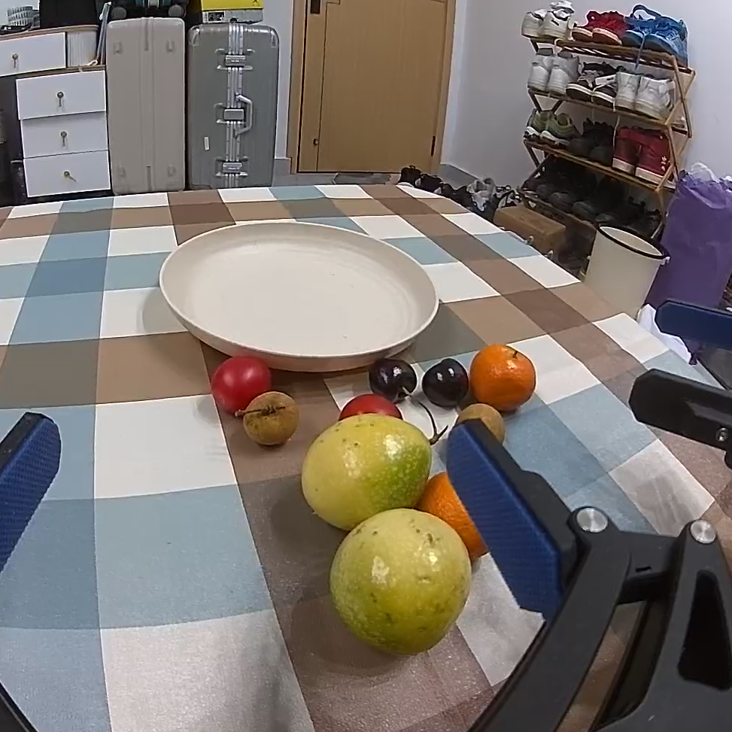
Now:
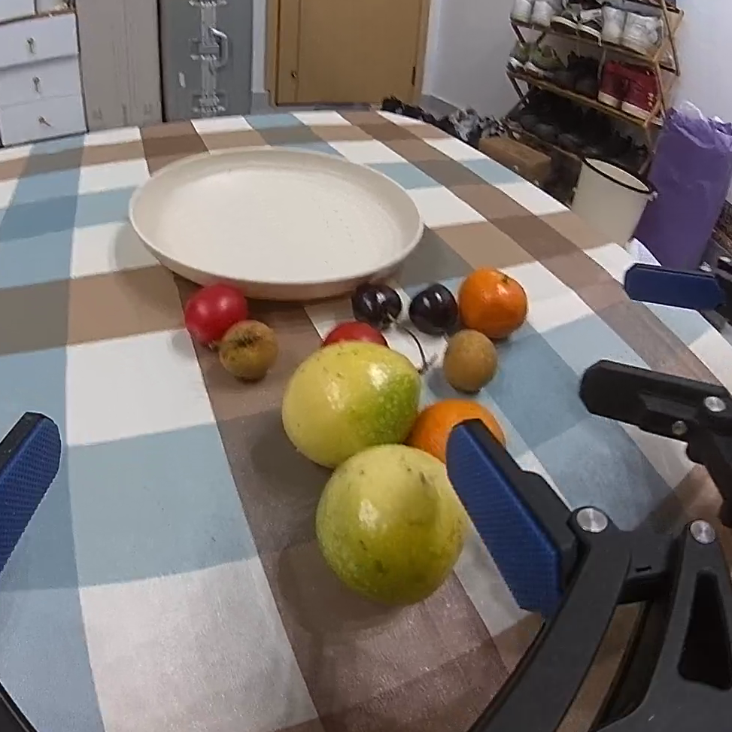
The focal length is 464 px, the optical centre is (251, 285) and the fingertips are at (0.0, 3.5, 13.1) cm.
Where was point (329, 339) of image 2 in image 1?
[347, 411]
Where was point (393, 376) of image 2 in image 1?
[406, 447]
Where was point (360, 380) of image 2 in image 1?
[376, 450]
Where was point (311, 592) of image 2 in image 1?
[322, 642]
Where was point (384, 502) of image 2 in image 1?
[394, 559]
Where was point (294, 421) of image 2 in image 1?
[312, 486]
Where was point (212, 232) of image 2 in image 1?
[238, 303]
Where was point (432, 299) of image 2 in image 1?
[445, 374]
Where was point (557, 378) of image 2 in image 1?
[562, 448]
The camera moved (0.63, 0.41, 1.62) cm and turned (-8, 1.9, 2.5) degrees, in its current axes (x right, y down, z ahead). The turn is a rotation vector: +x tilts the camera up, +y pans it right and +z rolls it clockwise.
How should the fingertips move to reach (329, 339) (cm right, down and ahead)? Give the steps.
Match in image 1: (347, 411)
Lens distortion: small
Without the rotation = (347, 411) rotated by (8, -1.9, -2.5) degrees = (333, 339)
Shift in x = 333 − 329 = 4 px, too small to triangulate
Estimated depth ≈ 23.9 cm
Right of the camera = (x − centre x) × depth / focal length = (329 − 251) × 23.9 / 464 = 4.0 cm
Down from the camera = (y − centre y) × depth / focal length = (339 − 285) × 23.9 / 464 = 2.8 cm
Offset = (right, down, depth) − fingertips = (4.0, 2.8, 23.9) − (0.0, 3.5, 13.1) = (4.0, -0.7, 10.8) cm
Between the fingers? no
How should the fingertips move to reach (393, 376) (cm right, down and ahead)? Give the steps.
Match in image 1: (406, 447)
Lens distortion: too large to triangulate
Estimated depth ≈ 17.6 cm
Right of the camera ≈ 5.6 cm
Down from the camera ≈ 3.6 cm
Offset = (right, down, depth) − fingertips = (5.6, 3.6, 17.6) − (0.0, 3.5, 13.1) = (5.6, 0.1, 4.5) cm
Between the fingers? no
